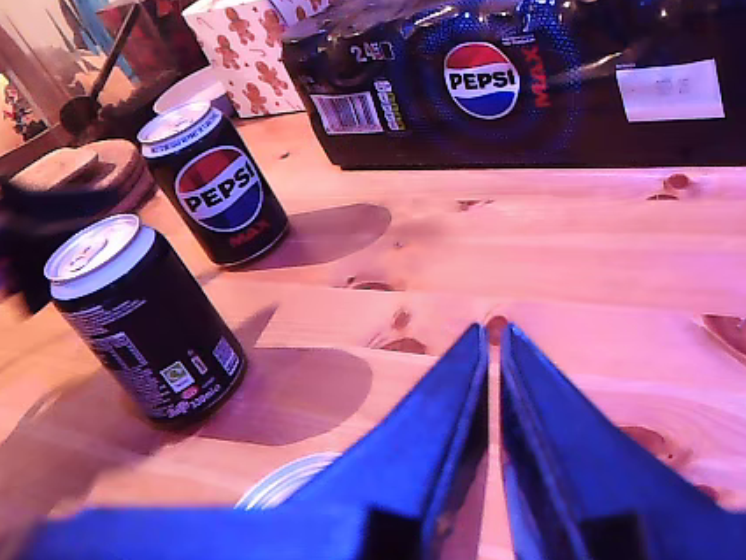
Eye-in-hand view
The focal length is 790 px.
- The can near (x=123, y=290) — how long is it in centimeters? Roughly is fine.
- 13 centimeters
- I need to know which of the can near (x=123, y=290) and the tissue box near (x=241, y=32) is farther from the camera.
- The tissue box
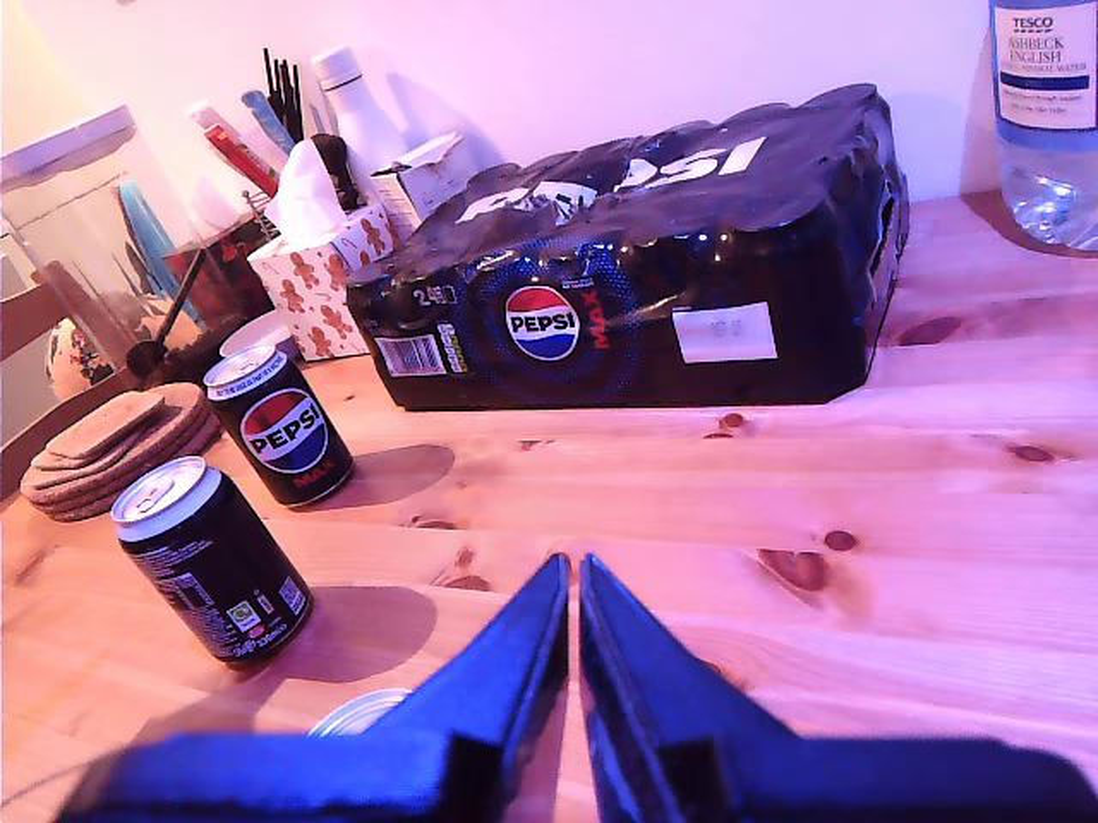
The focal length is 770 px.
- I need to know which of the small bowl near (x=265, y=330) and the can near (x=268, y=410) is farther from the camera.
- The small bowl
